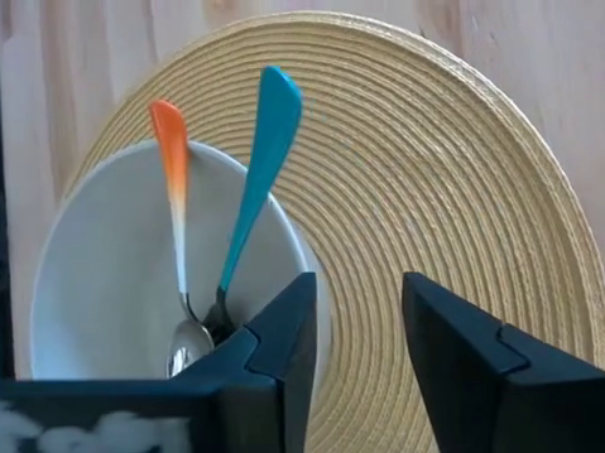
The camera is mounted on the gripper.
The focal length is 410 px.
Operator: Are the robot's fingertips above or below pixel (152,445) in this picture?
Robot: above
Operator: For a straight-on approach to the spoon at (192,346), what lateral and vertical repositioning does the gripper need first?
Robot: left by 9cm, down by 9cm
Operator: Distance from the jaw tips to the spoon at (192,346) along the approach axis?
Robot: 9cm
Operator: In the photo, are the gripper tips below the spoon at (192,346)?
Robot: no
